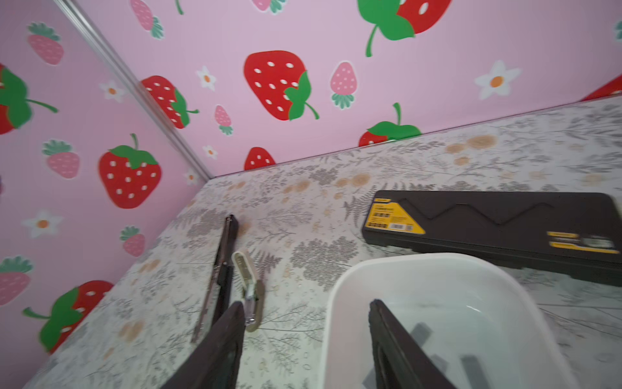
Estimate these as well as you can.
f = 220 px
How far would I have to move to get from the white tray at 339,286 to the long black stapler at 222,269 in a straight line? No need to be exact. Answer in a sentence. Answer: The vector from the white tray at 339,286 to the long black stapler at 222,269 has a length of 26 centimeters.
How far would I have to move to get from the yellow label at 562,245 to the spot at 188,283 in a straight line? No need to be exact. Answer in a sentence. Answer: The vector from the yellow label at 562,245 to the spot at 188,283 has a length of 57 centimeters.
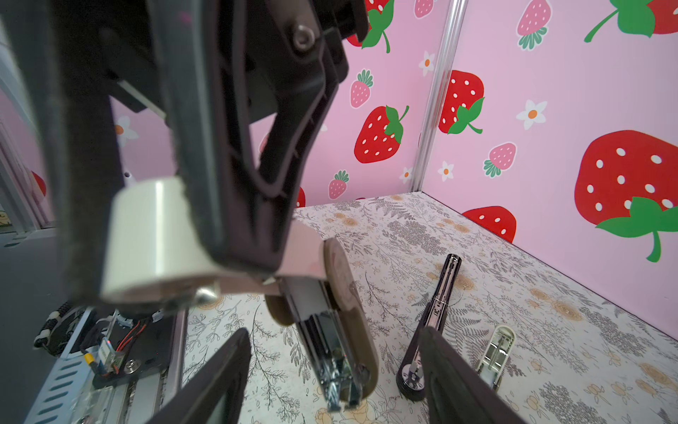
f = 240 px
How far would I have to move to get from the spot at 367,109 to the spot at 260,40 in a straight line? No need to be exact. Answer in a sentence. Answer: The vector from the spot at 367,109 to the spot at 260,40 has a length of 69 centimeters.
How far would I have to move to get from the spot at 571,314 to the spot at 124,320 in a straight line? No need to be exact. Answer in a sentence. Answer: The vector from the spot at 571,314 to the spot at 124,320 has a length of 70 centimeters.
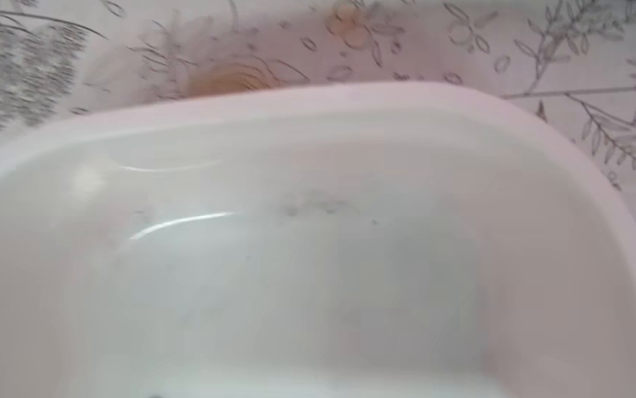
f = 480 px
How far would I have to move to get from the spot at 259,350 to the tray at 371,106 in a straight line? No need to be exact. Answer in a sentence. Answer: The vector from the spot at 259,350 to the tray at 371,106 has a length of 9 centimeters.
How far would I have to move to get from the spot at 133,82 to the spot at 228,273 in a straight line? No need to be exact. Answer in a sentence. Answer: The vector from the spot at 133,82 to the spot at 228,273 has a length of 7 centimeters.
